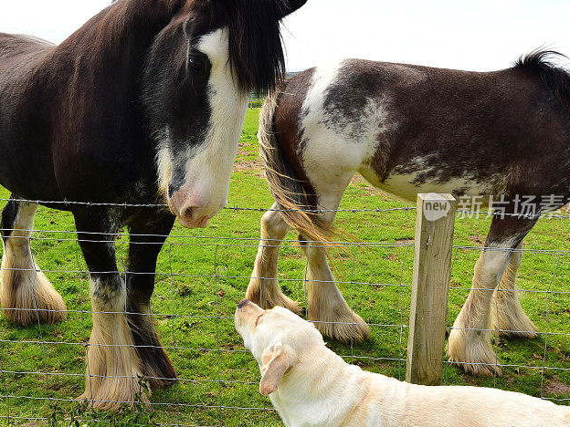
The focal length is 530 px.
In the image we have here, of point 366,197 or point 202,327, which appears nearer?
point 202,327

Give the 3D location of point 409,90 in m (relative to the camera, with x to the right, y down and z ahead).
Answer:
(1.00, -0.99, 4.32)

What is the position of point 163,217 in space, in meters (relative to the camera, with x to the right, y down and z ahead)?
(-0.80, 0.03, 3.49)

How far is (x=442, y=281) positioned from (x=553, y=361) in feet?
8.98

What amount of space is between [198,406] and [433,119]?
2.78m

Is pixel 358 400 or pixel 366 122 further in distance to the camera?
pixel 366 122

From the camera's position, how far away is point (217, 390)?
12.2ft

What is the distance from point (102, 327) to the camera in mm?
3302

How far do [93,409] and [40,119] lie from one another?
185cm

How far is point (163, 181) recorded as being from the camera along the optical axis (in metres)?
2.90

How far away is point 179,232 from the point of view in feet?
24.3

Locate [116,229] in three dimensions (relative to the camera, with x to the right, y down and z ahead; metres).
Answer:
(-1.05, 0.10, 3.26)

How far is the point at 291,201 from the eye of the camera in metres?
4.31

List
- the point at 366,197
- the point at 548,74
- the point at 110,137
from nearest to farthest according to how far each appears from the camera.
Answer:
the point at 110,137
the point at 548,74
the point at 366,197

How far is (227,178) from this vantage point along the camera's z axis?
2.75 meters

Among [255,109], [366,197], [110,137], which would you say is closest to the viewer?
[110,137]

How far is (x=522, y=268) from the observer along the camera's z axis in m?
6.66

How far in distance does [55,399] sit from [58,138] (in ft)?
5.47

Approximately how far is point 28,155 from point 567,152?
3964 mm

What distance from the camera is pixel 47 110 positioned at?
3320 millimetres

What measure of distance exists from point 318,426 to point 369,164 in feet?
8.55

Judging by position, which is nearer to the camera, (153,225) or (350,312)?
(153,225)

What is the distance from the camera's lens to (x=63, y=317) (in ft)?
15.7
